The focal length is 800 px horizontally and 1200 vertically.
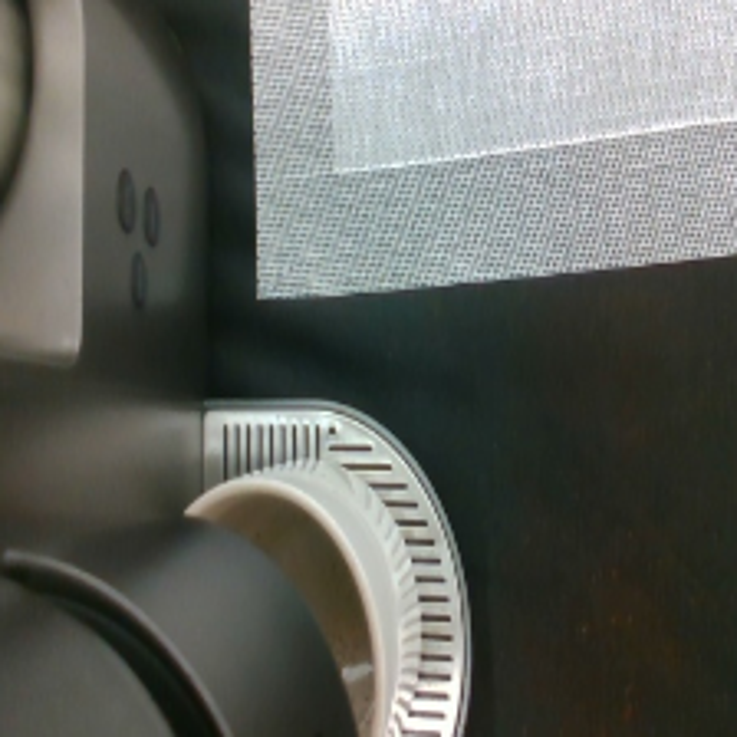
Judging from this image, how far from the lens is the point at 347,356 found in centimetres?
40.0

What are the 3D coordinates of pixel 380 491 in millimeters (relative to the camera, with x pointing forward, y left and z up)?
(372, 0, -38)

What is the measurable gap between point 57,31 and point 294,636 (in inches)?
7.28

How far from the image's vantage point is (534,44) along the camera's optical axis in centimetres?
39.6

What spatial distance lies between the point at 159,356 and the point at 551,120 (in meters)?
0.199

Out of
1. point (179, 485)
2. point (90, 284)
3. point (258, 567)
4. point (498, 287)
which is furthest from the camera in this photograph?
point (498, 287)

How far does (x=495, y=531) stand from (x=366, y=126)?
0.148 meters

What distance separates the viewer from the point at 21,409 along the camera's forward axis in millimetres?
250

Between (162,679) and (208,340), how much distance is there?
27.1 centimetres

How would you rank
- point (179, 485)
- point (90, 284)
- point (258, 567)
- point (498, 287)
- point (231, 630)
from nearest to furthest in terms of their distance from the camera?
point (231, 630)
point (258, 567)
point (90, 284)
point (179, 485)
point (498, 287)

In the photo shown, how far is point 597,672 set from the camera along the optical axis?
1.238 feet

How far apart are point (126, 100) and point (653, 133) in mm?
238

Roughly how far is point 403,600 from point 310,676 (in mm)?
181

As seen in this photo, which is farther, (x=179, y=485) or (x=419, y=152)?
(x=419, y=152)

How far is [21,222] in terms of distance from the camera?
11.16 inches

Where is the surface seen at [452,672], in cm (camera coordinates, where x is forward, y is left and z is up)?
(36.5, -3.2, -9.1)

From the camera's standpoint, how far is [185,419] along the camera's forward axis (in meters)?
0.371

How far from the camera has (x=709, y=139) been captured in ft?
1.252

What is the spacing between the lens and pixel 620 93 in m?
0.389

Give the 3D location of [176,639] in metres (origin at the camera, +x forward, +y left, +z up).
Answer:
(0.142, 0.036, -0.032)

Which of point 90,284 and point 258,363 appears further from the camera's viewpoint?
point 258,363

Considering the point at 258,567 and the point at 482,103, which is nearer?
the point at 258,567

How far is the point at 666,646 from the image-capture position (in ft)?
1.225
